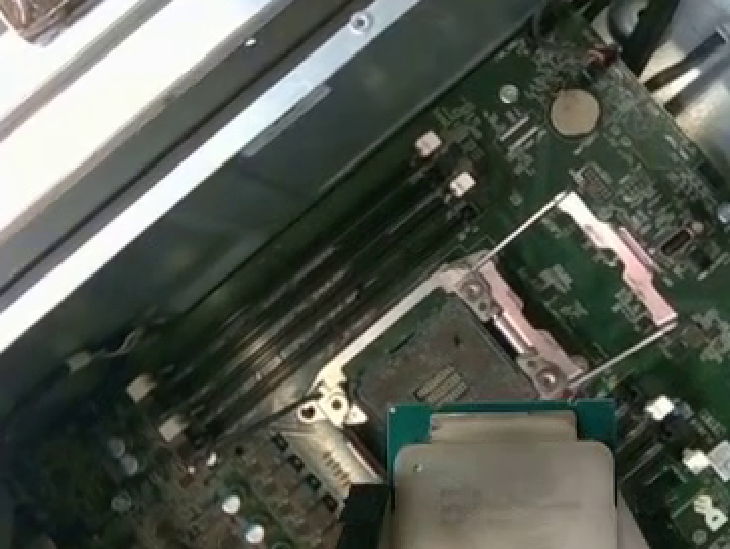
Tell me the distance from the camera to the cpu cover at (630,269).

31.0 centimetres.

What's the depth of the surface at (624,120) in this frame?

31.5 centimetres.

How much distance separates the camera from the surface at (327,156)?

29.1 centimetres.

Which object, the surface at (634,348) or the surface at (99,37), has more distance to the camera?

The surface at (99,37).

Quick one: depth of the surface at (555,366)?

31.1 centimetres.

